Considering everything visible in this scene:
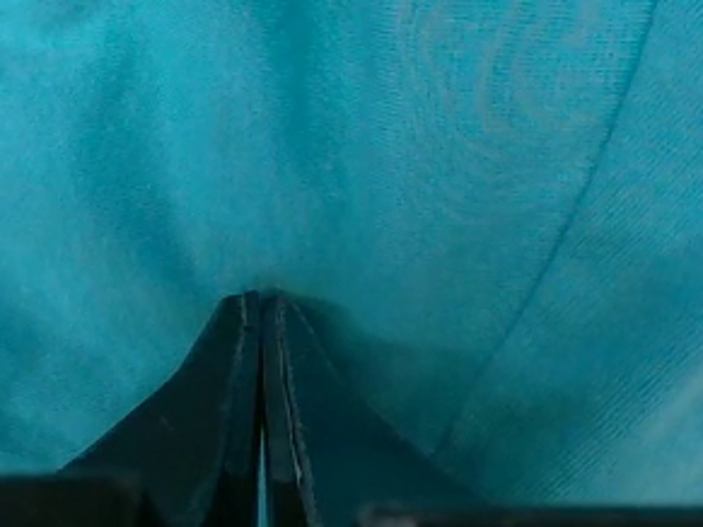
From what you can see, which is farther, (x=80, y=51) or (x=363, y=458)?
(x=80, y=51)

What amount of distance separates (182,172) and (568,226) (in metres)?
0.05

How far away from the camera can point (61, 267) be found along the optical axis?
0.455 ft

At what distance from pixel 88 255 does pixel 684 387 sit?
82 millimetres

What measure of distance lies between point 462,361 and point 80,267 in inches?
2.24

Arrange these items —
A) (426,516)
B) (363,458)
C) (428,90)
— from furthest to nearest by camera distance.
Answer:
(428,90) > (363,458) > (426,516)

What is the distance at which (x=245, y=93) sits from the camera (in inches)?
5.01

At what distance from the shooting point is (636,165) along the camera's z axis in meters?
0.11

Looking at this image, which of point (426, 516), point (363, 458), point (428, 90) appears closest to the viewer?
point (426, 516)

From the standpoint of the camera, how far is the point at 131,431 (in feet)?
0.30

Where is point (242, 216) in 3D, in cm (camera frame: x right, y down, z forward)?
(-1.6, -0.7, 13.5)

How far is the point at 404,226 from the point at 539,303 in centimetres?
1.9

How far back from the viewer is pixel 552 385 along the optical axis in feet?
0.40

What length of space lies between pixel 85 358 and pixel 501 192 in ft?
0.22

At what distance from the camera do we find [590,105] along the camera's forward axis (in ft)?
0.37

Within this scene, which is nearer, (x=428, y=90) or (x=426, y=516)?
(x=426, y=516)

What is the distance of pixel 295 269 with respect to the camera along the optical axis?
0.445 ft

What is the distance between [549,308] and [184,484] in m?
0.06

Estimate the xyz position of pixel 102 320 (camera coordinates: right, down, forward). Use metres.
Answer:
(-0.037, 0.008, 0.141)

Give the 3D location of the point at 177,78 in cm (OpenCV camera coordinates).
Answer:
(-2.4, -2.6, 13.0)

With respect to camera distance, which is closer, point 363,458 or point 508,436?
point 363,458

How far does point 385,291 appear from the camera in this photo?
0.13 metres

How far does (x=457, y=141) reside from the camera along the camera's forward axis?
11.8 centimetres
